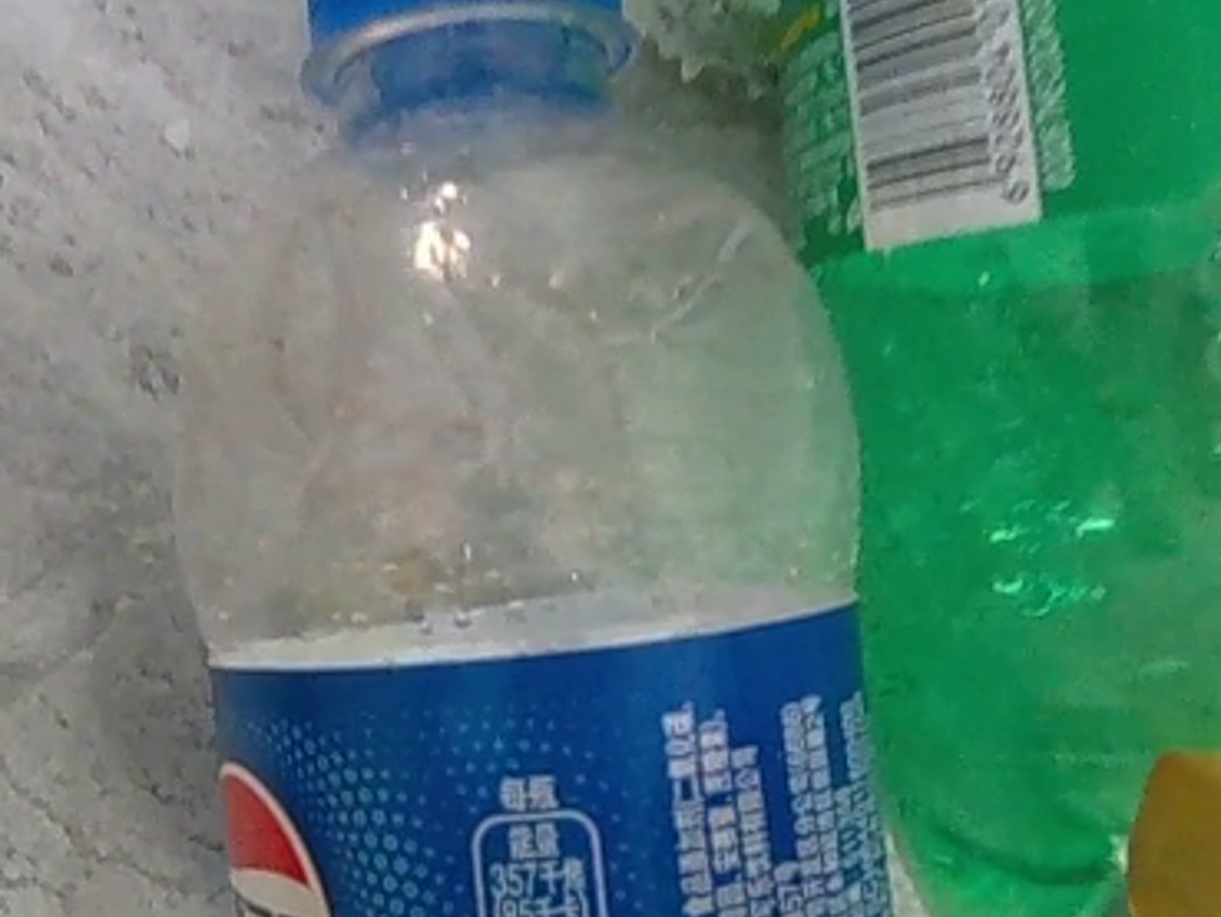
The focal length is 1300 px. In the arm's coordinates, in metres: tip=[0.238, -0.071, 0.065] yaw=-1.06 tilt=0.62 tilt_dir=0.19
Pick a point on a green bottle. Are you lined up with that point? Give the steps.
Green bottle: at (1103, 349)
Where the gripper would land if lowered vertically: (474, 835)
Gap right in the picture ≈ 0.052 m
Gap up in the picture ≈ 0.036 m
Picture right, in the arm's axes = (cos(yaw), sin(yaw)) = (cos(-1.06), sin(-1.06)) = (0.489, -0.872)
Picture up, in the arm's axes = (-sin(yaw), cos(yaw)) = (0.872, 0.489)
Move = gap right × picture right + gap up × picture up = 0.052 × (0.489, -0.872) + 0.036 × (0.872, 0.489) = (0.057, -0.028) m
Target = tip + move = (0.238, -0.071) + (0.057, -0.028) = (0.295, -0.099) m
Length of the move = √(0.057² + (-0.028)²) = 0.064 m
Lined up (within 0.02 m)? 0.064 ≥ 0.02, so no
